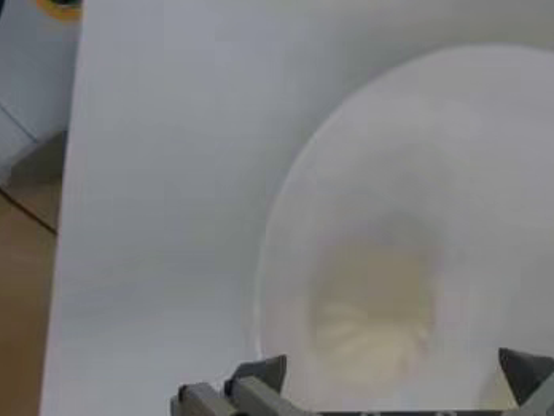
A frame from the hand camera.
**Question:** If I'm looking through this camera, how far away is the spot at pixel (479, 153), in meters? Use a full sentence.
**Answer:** The camera is separated from the spot at pixel (479, 153) by 0.320 m.

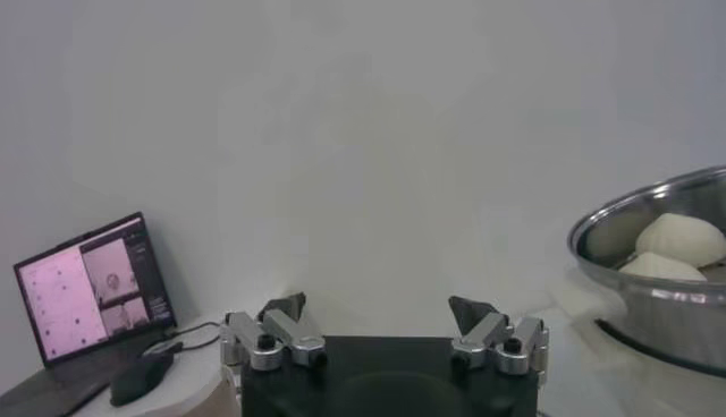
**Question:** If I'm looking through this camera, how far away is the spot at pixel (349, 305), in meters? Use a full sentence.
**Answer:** The camera is separated from the spot at pixel (349, 305) by 0.753 m.

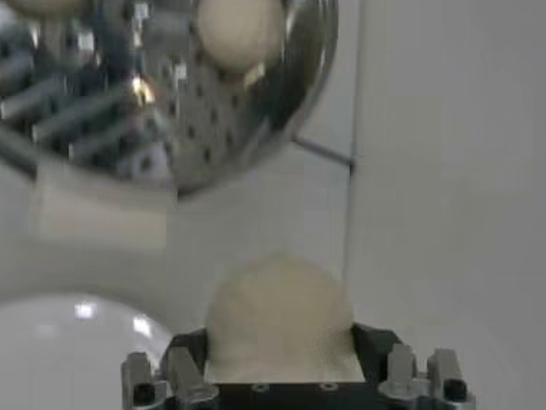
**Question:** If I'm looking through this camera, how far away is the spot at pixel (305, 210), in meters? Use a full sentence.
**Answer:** The camera is separated from the spot at pixel (305, 210) by 0.592 m.

